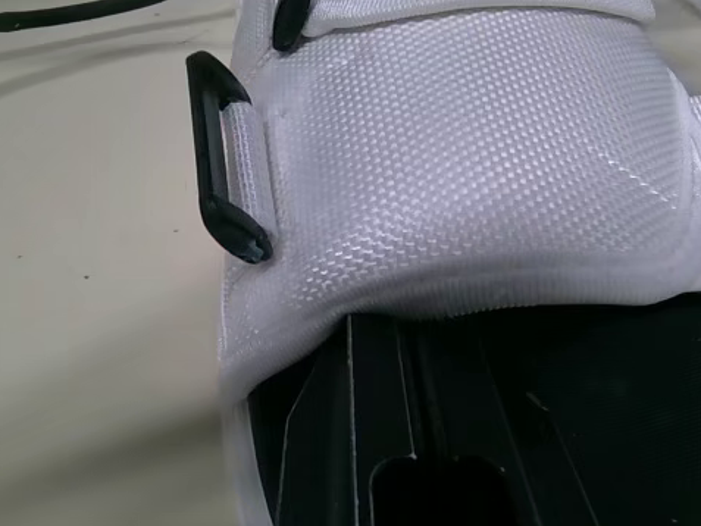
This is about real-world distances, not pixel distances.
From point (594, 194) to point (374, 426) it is 45 mm.
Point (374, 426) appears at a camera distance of 61 mm.
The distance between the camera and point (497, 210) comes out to 74 mm.
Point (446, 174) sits 76 mm from the camera.
